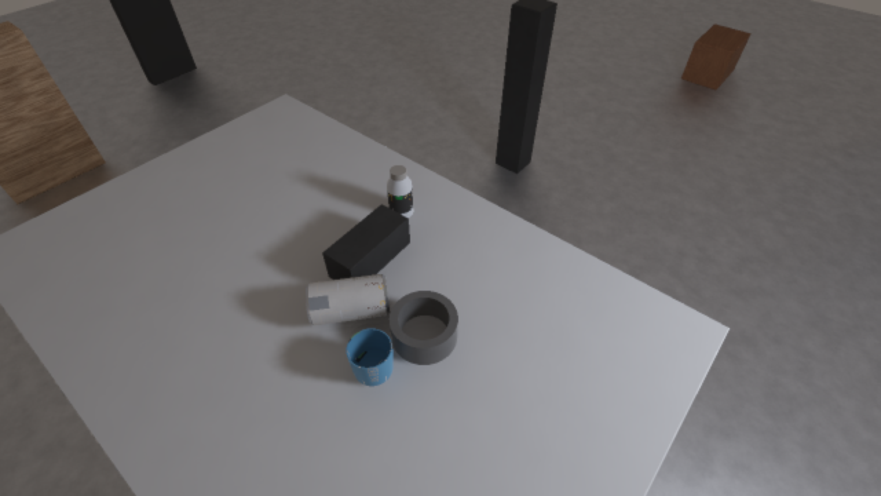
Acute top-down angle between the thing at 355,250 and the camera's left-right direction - 54°
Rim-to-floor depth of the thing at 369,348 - 4.9 centimeters
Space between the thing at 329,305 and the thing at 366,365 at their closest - 4.3 centimeters
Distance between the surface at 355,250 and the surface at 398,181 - 16.0 centimeters
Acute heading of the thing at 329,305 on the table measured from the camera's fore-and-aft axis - 81°
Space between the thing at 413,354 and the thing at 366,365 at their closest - 1.0 centimeters
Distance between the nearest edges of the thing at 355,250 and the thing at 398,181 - 3.3 centimeters
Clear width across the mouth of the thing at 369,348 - 6.0 centimeters
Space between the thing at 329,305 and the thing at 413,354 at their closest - 0.9 centimeters
